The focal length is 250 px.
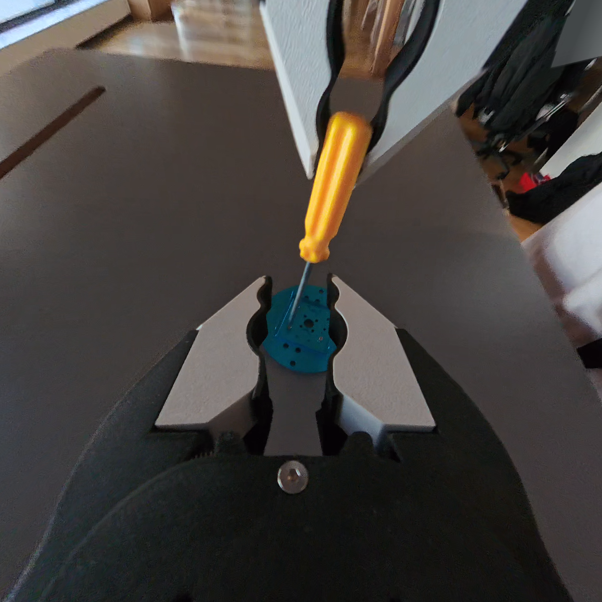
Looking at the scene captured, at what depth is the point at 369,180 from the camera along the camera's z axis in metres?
0.320

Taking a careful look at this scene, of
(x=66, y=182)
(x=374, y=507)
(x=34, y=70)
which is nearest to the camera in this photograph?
(x=374, y=507)

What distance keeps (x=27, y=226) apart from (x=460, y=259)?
1.417ft

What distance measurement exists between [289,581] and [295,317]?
0.153 metres

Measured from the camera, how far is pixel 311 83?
0.276ft

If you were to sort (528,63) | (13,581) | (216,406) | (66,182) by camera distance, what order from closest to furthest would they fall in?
(216,406), (13,581), (66,182), (528,63)

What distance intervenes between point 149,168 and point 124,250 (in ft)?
0.438

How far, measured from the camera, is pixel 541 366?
202 millimetres

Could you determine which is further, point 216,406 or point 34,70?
point 34,70

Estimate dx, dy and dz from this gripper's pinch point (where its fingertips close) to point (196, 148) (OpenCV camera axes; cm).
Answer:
(-13.8, -18.7, 18.1)

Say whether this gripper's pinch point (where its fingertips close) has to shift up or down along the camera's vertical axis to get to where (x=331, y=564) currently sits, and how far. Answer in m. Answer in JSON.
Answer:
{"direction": "down", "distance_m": 0.056}

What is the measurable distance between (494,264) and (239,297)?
268mm

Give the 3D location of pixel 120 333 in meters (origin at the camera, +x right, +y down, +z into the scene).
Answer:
(-0.140, 0.025, 0.196)

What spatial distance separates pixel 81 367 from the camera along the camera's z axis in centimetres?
18.1

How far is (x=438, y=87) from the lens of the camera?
7.8 centimetres

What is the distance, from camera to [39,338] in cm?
19.0

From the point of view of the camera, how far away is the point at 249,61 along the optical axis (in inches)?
136.22

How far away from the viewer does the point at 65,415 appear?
165 mm

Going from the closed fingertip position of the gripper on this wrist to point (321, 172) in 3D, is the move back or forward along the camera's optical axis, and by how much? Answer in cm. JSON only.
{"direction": "back", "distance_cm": 4.7}

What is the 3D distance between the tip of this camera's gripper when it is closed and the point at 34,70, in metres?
0.650

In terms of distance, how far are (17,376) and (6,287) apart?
3.45 inches

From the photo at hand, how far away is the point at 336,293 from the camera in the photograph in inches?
4.60

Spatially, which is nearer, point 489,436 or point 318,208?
point 489,436

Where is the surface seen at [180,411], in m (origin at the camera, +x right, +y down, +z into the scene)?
(-0.032, 0.029, 0.066)

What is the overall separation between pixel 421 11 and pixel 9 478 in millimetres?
285

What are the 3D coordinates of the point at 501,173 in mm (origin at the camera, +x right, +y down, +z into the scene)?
(1892, -1206, 2383)

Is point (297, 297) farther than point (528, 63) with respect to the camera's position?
No
